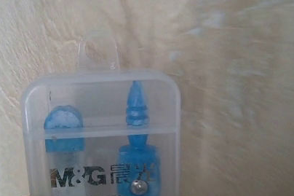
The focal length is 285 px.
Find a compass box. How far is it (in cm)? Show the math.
Pixel: (101, 140)
Opposite edges: (28, 177), (179, 177)
Size in pixels = 179 - 28 = 151 px
Actual size ~ 4.4 cm
Depth = focal length * actual size / size in pixels = 285 * 4.4 / 151 = 8.3 cm
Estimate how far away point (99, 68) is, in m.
0.10
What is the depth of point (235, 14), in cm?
10.5
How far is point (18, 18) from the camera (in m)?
0.10
